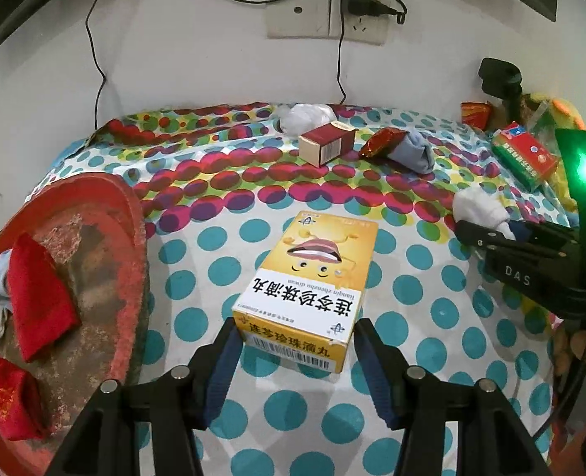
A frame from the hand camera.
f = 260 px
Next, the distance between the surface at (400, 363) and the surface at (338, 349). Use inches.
1.0 inches.
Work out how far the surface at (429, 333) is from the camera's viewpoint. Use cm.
14.3 centimetres.
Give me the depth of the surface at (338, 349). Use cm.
8.8 centimetres.
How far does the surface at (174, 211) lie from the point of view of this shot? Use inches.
8.5 inches.
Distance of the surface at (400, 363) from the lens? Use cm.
7.5 centimetres.
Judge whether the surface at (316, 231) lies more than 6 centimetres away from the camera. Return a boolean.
True
